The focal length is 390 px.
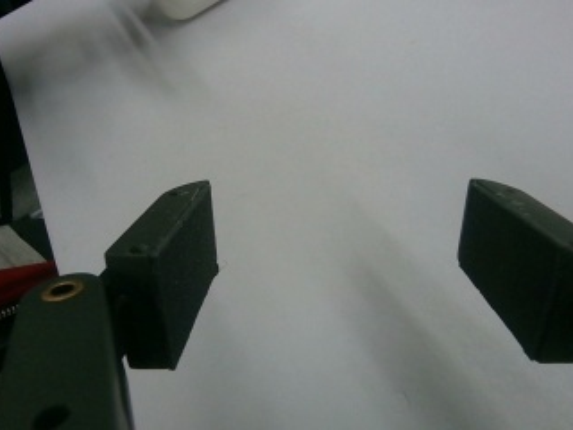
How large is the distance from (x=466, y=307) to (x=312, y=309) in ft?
0.197

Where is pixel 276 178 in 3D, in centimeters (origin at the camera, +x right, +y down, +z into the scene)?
(-0.5, -2.0, 20.9)

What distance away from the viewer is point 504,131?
0.184m

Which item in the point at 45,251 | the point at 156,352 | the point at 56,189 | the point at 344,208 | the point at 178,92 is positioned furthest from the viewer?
the point at 45,251

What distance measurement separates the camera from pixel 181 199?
0.094m

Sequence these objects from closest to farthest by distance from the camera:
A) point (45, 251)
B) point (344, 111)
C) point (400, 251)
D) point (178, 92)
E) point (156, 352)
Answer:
point (156, 352) → point (400, 251) → point (344, 111) → point (178, 92) → point (45, 251)

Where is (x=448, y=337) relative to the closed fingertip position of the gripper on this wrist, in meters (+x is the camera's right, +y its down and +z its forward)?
(0.043, 0.039, 0.027)

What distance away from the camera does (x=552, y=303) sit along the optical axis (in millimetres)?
71

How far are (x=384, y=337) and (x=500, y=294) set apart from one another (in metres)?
0.066

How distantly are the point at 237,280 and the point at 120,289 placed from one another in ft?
0.356

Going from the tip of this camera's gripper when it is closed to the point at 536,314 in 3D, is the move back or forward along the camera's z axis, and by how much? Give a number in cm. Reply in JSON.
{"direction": "back", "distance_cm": 3.7}

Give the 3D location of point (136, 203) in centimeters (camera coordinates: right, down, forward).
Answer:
(-8.6, -0.7, 23.0)

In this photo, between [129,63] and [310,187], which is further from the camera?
[129,63]

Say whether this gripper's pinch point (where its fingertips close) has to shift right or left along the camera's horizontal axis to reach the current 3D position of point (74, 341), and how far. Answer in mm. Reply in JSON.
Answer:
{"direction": "left", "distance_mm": 48}

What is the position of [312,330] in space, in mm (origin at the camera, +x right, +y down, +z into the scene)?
(11, 46, 156)

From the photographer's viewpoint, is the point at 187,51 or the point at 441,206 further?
the point at 187,51

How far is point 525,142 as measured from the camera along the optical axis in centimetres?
17.7

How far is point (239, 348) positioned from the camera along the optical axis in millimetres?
161

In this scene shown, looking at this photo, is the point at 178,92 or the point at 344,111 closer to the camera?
the point at 344,111

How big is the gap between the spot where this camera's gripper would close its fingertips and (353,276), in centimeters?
5.7

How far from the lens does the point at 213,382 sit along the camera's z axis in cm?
15.6

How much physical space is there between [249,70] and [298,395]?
213mm

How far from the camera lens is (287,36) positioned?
0.284 m

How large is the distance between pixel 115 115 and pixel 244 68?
100 millimetres

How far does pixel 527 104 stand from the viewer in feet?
0.619

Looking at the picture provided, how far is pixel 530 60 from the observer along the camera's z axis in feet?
0.672
